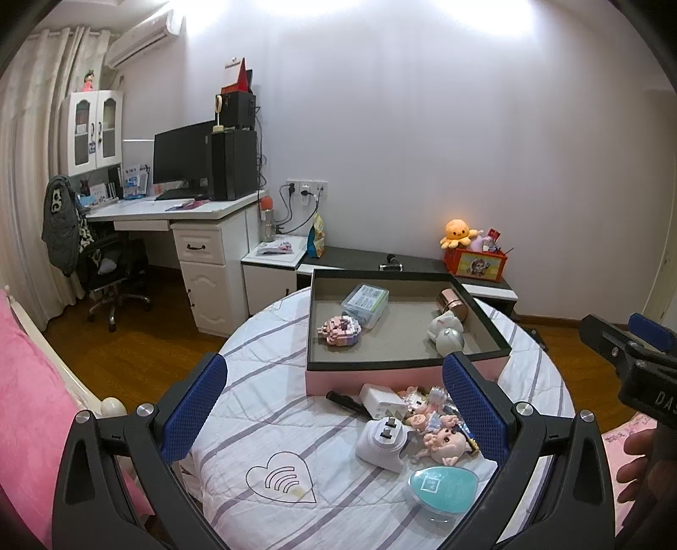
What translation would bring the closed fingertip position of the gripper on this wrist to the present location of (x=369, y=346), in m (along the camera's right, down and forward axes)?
(0.055, 0.067, 0.248)

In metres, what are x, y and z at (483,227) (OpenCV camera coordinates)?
(0.905, -0.302, 1.354)

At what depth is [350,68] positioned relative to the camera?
3.552ft

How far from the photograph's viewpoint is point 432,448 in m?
0.211

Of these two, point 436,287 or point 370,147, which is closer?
point 436,287

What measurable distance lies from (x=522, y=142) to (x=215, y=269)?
6.034 feet

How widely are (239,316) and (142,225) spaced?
0.750m

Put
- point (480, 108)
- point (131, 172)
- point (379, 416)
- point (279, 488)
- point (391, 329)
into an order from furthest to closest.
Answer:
1. point (131, 172)
2. point (480, 108)
3. point (391, 329)
4. point (379, 416)
5. point (279, 488)

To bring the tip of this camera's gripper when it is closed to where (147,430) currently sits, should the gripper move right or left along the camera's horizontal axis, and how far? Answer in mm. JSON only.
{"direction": "left", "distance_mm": 52}

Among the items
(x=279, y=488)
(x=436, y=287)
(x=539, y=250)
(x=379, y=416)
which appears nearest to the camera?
(x=279, y=488)

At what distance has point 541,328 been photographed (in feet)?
4.882

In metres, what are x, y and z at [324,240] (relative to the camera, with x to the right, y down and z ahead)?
(-0.044, -0.213, 1.461)

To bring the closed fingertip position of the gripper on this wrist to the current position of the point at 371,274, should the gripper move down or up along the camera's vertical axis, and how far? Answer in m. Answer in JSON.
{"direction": "up", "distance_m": 0.042}

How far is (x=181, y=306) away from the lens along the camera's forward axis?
1.600 metres

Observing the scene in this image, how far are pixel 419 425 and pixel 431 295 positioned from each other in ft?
1.057

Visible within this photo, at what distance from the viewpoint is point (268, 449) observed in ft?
0.735

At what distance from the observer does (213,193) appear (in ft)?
3.899

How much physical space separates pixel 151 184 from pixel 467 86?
7.348 feet

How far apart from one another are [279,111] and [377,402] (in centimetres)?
152.4

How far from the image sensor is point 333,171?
54.35 inches

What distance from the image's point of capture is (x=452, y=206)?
4.397 feet

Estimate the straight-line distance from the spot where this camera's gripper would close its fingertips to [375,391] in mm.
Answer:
178

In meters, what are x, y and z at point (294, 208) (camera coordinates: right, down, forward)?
(-0.225, -0.416, 1.503)

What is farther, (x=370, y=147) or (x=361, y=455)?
(x=370, y=147)

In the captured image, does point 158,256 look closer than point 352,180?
No

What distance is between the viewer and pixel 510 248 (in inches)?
53.84

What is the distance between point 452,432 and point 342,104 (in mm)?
1478
